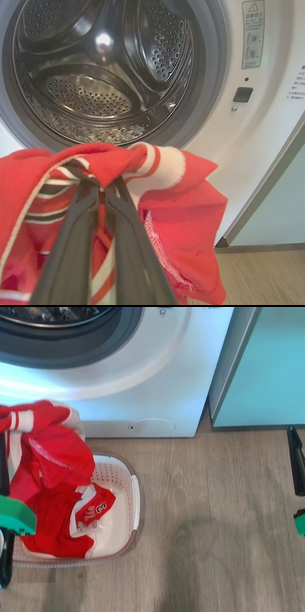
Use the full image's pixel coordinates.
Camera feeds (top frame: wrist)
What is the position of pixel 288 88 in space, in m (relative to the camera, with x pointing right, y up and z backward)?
(0.183, 0.088, -0.320)

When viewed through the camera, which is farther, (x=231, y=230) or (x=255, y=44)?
(x=231, y=230)

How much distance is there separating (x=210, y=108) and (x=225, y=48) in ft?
0.282

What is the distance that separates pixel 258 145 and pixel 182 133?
4.89 inches

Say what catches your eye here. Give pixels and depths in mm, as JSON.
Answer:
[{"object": "steel drum", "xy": [102, 75], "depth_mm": 651}]

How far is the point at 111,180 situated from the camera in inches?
3.80

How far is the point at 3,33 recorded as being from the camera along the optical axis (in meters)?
0.218

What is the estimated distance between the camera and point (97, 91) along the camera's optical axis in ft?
2.197

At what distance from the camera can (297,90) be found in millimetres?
325

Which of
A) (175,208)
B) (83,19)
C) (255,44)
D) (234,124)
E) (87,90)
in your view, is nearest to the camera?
(175,208)

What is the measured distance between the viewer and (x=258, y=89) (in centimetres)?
33.1

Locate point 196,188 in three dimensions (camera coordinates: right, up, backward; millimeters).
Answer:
(26, -21, -135)

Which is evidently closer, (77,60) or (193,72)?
(193,72)

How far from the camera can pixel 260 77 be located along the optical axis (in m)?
0.321

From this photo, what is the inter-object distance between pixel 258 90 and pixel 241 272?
54.0 cm

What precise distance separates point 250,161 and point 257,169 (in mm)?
30

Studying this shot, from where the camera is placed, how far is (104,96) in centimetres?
68.5

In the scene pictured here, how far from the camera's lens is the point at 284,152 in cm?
41.3
